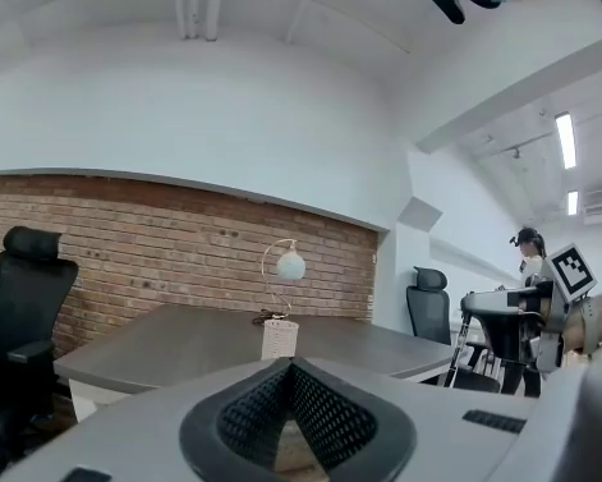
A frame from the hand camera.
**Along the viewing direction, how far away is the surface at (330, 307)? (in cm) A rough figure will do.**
~127 cm

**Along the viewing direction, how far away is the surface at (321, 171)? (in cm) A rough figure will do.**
~126 cm

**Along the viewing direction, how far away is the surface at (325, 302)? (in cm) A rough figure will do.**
~126 cm

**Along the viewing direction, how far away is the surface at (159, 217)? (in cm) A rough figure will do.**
~95 cm

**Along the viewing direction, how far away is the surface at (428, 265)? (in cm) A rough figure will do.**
~146 cm

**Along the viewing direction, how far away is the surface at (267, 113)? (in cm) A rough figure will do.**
~119 cm

